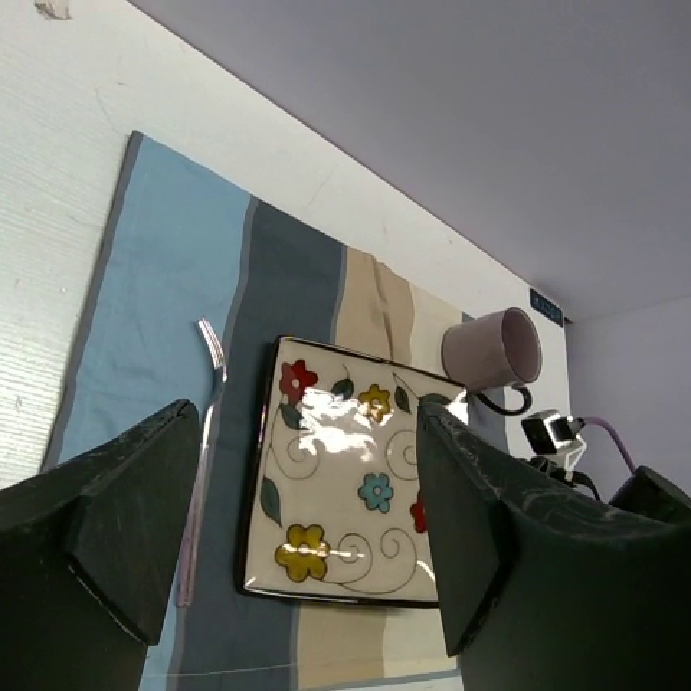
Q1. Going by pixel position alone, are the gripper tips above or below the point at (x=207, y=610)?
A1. above

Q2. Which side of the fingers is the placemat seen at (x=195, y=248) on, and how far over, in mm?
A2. left 105

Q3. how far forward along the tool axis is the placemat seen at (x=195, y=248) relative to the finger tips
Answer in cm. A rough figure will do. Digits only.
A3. 28

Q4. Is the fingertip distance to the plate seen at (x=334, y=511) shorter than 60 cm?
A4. yep

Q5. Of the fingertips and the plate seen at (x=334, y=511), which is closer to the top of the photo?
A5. the fingertips

